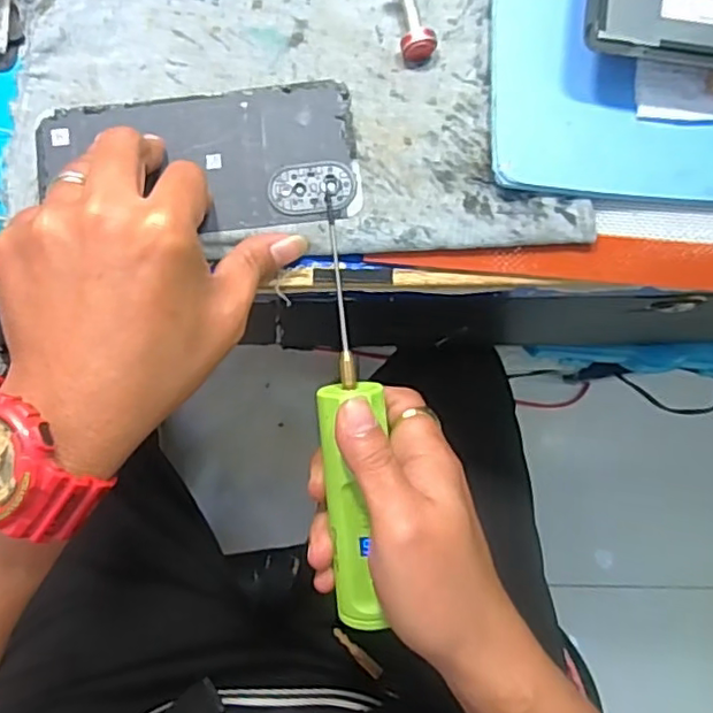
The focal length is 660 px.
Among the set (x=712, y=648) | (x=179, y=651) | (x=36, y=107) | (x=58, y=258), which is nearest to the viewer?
(x=58, y=258)

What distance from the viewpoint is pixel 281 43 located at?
0.336 metres

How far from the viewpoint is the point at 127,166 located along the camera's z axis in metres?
0.263

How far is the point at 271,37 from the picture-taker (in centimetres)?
33.6

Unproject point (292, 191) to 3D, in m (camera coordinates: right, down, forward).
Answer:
(-0.033, -0.083, 0.326)

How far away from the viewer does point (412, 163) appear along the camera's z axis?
333mm

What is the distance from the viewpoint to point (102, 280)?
0.242 metres

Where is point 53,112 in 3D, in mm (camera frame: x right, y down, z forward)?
(-156, -126, 320)

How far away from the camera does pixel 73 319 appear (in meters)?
0.243

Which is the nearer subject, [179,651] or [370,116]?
[370,116]

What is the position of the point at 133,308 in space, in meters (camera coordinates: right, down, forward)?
(-0.085, -0.018, 0.244)

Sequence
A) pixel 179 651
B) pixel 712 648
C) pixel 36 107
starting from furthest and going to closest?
pixel 712 648 → pixel 179 651 → pixel 36 107

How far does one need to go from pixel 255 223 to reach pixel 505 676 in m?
0.233

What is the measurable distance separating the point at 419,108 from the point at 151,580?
405mm

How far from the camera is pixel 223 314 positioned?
0.929 ft

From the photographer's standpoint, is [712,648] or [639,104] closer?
[639,104]

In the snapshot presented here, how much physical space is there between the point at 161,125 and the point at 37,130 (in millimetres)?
64

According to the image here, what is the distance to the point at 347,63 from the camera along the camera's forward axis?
33.6 centimetres

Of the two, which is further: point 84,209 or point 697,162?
point 697,162

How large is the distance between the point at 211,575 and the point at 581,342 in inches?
15.00

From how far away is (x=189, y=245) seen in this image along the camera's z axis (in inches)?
10.03

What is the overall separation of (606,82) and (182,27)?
0.218 m
